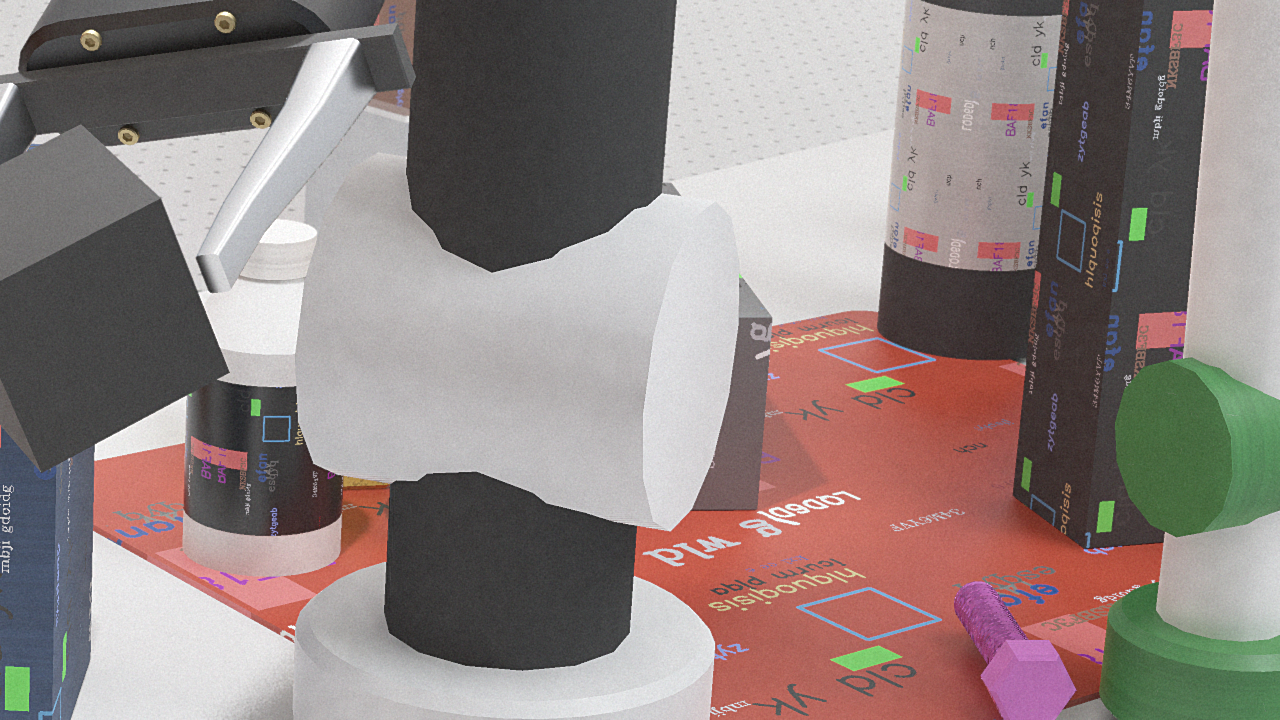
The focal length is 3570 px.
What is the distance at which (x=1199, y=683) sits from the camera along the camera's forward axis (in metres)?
1.129

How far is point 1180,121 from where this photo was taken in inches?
49.96

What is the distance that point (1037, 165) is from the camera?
4.939ft

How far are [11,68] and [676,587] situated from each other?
3390 millimetres

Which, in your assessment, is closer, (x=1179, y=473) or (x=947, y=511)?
(x=1179, y=473)

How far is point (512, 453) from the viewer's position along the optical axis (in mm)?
1046

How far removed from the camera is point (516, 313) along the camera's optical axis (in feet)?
3.394

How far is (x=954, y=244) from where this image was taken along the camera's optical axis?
4.959 feet

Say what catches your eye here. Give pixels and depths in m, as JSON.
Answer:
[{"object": "bolt", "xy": [1013, 658], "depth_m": 1.143}]

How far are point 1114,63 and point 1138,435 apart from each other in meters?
0.185

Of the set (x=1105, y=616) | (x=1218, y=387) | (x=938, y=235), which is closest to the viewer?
(x=1218, y=387)

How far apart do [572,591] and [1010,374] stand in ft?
1.551

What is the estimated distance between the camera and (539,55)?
1.023 metres

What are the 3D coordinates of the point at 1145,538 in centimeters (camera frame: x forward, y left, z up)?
(131.9, -18.7, -6.6)

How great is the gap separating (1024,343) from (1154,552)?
0.232 m

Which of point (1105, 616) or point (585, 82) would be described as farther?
point (1105, 616)

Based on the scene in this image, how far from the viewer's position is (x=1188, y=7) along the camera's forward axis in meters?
1.256

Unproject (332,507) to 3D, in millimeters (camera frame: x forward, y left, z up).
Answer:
(1241, 107, -51)
